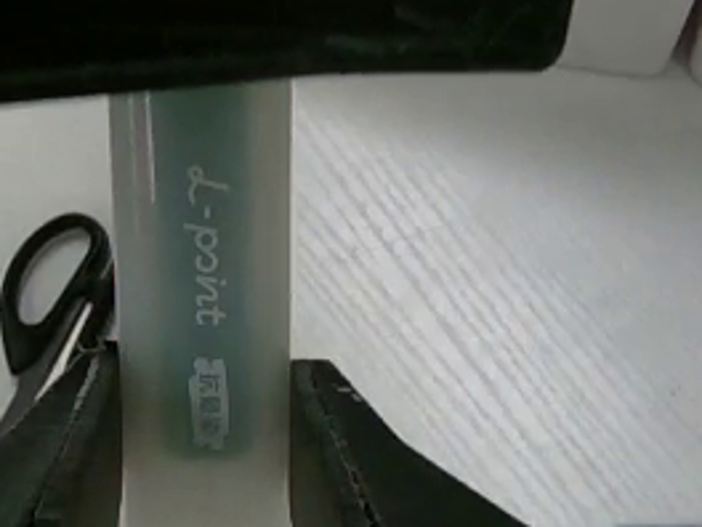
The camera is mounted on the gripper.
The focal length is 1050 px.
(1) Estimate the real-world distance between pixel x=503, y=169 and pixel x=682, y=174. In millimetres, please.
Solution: 58 millimetres
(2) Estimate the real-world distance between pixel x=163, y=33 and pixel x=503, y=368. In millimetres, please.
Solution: 252 millimetres
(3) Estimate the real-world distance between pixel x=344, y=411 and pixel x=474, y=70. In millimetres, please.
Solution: 41 millimetres
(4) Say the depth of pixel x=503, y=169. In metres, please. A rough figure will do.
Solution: 0.37 metres
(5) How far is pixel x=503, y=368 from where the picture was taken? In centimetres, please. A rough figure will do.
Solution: 34 centimetres
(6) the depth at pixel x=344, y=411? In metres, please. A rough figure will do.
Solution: 0.12 metres
